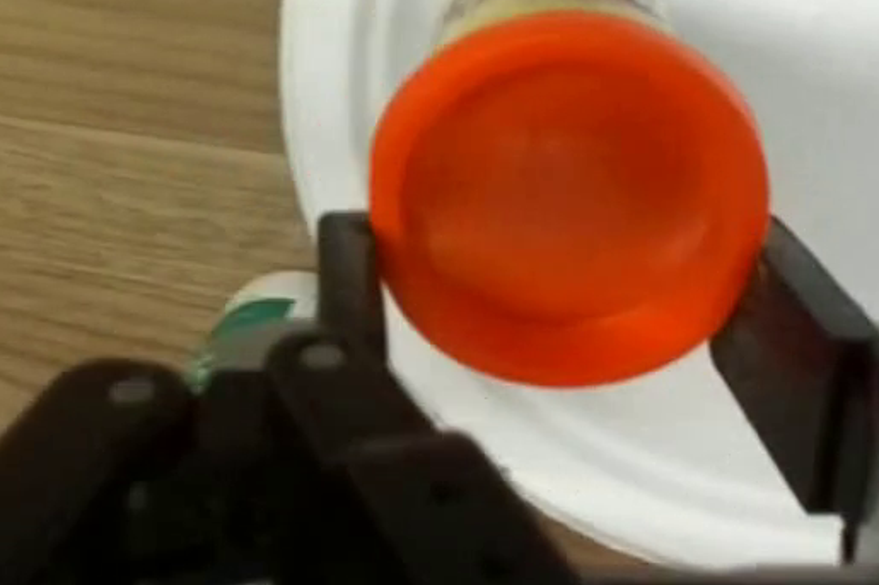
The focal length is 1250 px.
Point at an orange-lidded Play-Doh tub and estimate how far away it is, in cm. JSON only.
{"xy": [567, 186], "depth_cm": 15.4}
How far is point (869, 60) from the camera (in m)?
0.245
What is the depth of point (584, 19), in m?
0.148
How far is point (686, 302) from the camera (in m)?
0.155
